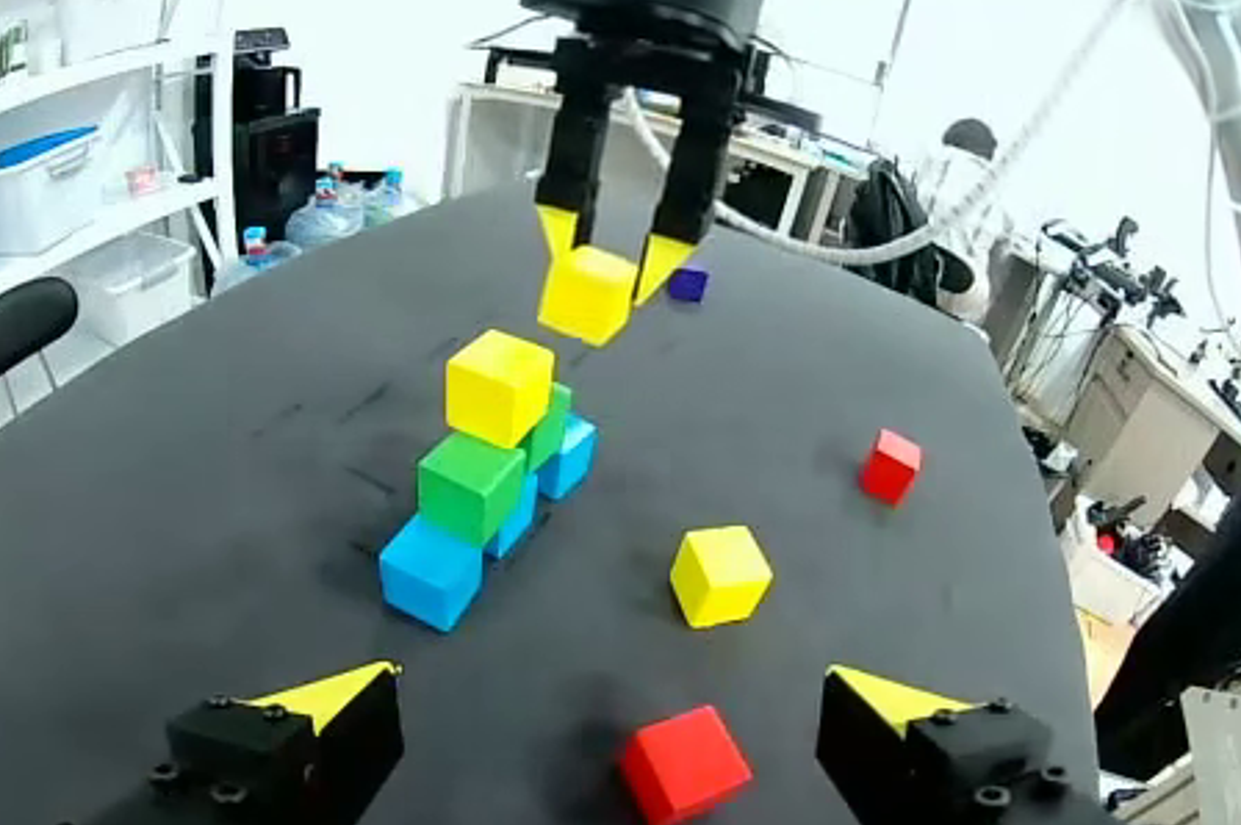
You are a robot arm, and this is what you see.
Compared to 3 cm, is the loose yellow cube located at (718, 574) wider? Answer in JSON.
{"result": true}
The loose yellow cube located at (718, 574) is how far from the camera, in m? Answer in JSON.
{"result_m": 0.232}
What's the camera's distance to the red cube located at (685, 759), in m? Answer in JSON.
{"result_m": 0.168}
